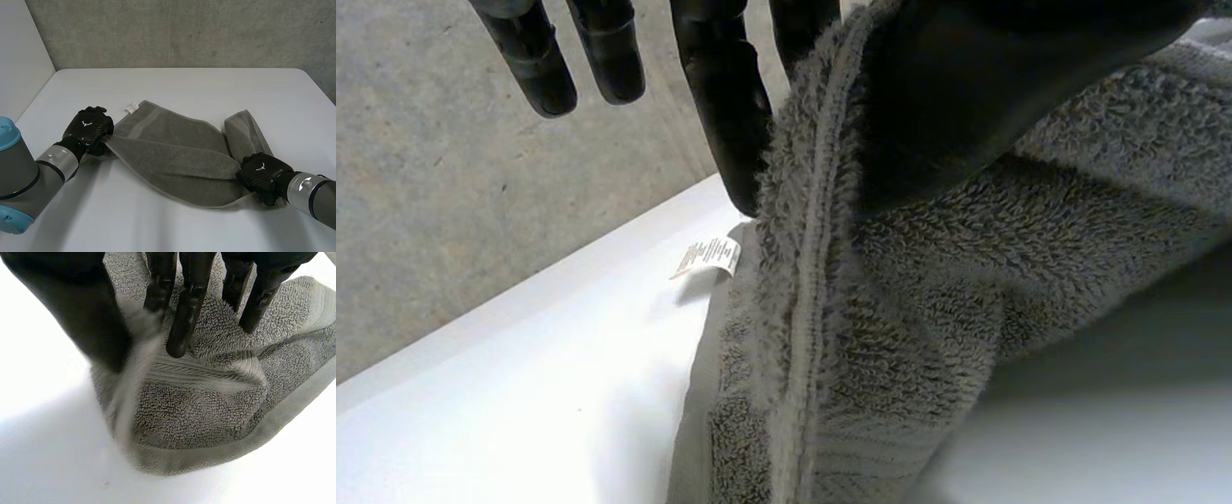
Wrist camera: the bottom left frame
Query: How far off is the point at 53,477 from whoever took this picture?
Result: approx. 25.9 centimetres
Query: How far off is the point at 326,462 from whoever took this picture?
Result: approx. 35.0 centimetres
Query: How far off is the point at 48,462 from whoever took this picture?
Result: approx. 26.2 centimetres
Query: How far off is the point at 76,428 from whoever took this picture?
Result: approx. 28.0 centimetres
Query: How far off is the point at 145,480 from whoever took this picture?
Result: approx. 28.3 centimetres
